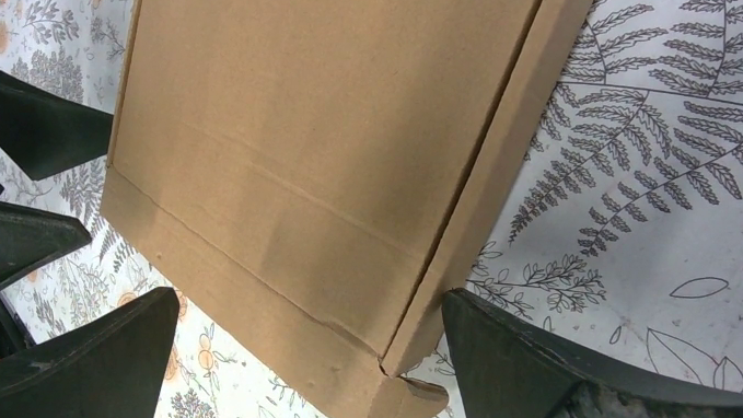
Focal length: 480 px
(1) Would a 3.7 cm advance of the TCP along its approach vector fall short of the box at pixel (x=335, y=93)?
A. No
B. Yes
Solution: B. Yes
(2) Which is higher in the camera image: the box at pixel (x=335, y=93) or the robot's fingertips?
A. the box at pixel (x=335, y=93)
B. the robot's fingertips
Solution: A. the box at pixel (x=335, y=93)
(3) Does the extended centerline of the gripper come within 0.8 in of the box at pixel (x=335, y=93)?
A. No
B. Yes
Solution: A. No
